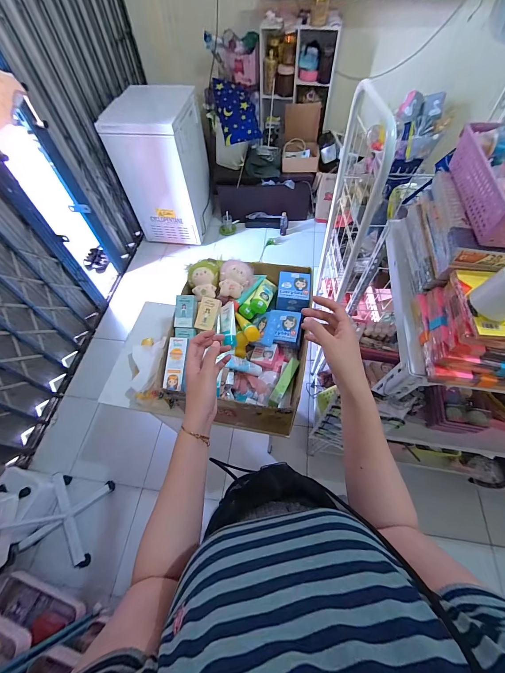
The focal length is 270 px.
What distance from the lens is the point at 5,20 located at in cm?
112.6

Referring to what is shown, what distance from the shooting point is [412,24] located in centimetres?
162.5

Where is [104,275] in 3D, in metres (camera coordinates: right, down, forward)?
(-1.104, -0.455, 2.036)

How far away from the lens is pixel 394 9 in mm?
1594

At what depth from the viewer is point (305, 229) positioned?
2250mm

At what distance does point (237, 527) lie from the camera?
310 mm

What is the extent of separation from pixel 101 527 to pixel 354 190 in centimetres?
170.6

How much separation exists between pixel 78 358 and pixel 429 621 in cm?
188.8

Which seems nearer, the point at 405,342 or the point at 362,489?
the point at 362,489

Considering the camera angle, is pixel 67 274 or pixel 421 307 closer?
pixel 421 307

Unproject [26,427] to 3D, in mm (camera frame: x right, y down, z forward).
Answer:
(-1152, 465, 1391)

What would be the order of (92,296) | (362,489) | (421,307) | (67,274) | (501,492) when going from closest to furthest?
(362,489) → (421,307) → (501,492) → (67,274) → (92,296)

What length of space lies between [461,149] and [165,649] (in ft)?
2.46

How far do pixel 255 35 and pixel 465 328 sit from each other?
2333 millimetres

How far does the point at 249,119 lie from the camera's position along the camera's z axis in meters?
1.76

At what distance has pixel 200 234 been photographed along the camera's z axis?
6.771 feet

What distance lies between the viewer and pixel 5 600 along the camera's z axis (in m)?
1.04

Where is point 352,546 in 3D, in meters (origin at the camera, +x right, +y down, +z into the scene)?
(0.094, 0.198, 0.256)

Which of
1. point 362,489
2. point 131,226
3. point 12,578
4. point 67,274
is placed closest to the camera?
point 362,489

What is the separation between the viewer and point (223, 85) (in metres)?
1.71

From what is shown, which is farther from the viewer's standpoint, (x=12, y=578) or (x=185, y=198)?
(x=185, y=198)

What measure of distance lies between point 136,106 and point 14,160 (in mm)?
799

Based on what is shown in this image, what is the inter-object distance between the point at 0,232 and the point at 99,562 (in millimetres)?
1505
